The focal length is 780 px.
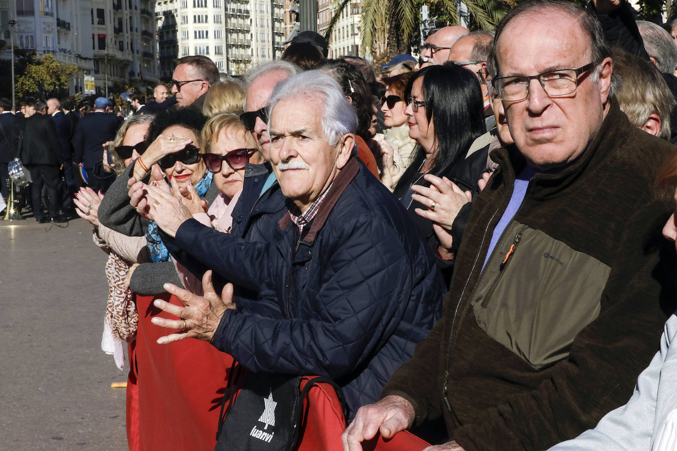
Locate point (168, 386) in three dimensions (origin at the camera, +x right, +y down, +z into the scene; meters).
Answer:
(-0.79, 0.75, 3.62)

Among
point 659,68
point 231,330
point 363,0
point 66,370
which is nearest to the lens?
point 231,330

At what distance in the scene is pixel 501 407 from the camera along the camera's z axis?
2041mm

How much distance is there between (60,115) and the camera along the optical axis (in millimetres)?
16516

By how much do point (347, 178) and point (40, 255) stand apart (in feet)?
32.8

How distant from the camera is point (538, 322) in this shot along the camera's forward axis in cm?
208

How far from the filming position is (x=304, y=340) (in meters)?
2.53

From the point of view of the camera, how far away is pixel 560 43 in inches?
91.1

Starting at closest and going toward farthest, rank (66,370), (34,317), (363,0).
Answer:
(66,370) → (34,317) → (363,0)

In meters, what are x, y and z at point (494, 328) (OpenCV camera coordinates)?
(0.44, 0.29, 2.20)

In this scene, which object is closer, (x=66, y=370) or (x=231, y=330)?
(x=231, y=330)

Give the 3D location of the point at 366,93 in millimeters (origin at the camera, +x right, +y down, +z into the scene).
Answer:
(175, -833, 4902)

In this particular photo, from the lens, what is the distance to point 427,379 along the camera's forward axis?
2.47 meters

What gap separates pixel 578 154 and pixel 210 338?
136 centimetres

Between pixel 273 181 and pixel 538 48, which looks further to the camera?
pixel 273 181

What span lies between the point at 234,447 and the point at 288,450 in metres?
0.32

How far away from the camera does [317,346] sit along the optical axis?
250 centimetres

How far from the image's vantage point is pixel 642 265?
191cm

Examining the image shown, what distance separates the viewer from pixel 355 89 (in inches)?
189

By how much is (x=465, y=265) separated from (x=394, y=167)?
3.77 meters

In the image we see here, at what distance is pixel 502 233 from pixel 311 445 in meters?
0.90

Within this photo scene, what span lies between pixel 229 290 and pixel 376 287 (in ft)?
1.81

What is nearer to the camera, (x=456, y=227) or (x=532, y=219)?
(x=532, y=219)
